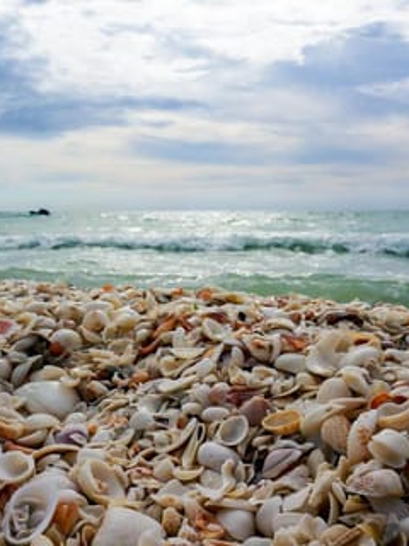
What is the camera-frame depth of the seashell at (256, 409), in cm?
30.3
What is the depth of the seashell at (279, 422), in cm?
28.8
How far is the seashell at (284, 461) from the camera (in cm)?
26.6
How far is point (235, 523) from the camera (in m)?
0.233
